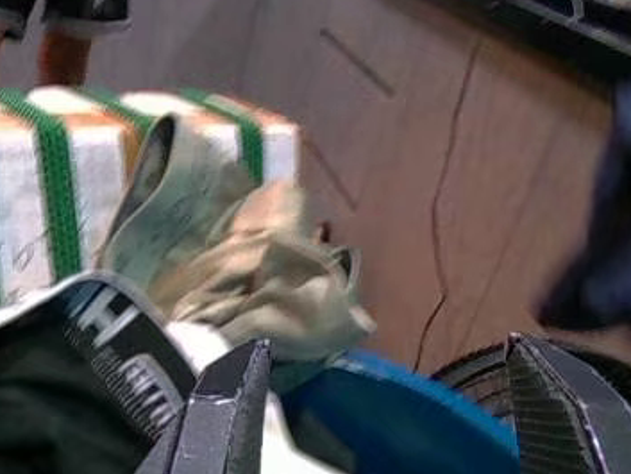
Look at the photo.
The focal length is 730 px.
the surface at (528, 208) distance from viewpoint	0.89 m
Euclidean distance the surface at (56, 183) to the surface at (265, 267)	0.10 m
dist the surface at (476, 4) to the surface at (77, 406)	0.92 m
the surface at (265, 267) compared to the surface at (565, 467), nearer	the surface at (565, 467)
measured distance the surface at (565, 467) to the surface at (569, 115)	0.83 m
